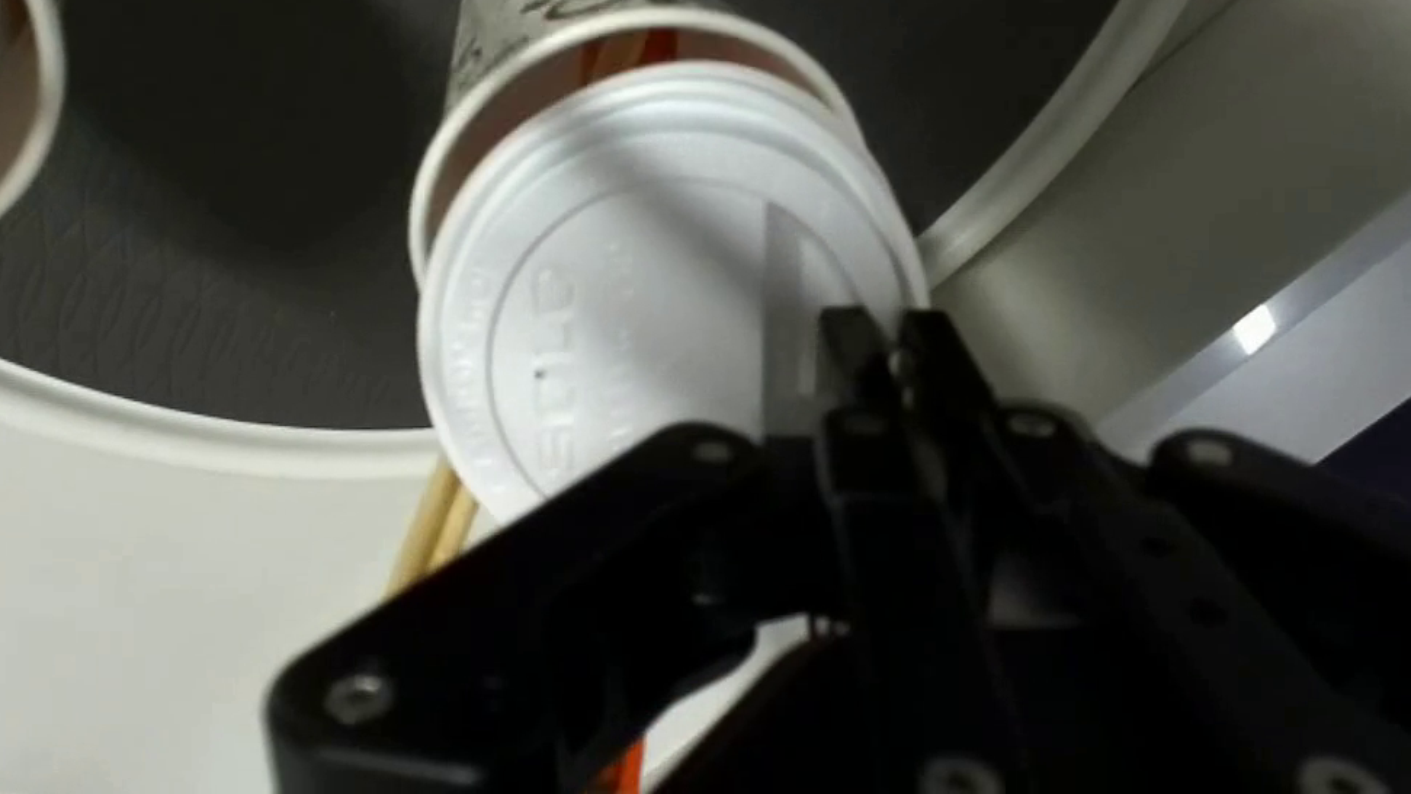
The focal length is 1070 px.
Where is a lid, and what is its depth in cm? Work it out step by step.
Position in the image: (676, 214)
Edges: (418, 340), (893, 199)
Size in pixels = sqrt((893 - 418)**2 + (340 - 199)**2) = 495 px
Real size ~ 8.1 cm
Distance from the camera = focal length * real size / size in pixels = 1070 * 8.1 / 495 = 17.5 cm
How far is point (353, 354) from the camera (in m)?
0.336
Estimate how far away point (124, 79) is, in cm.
27.3
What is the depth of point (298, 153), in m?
0.295
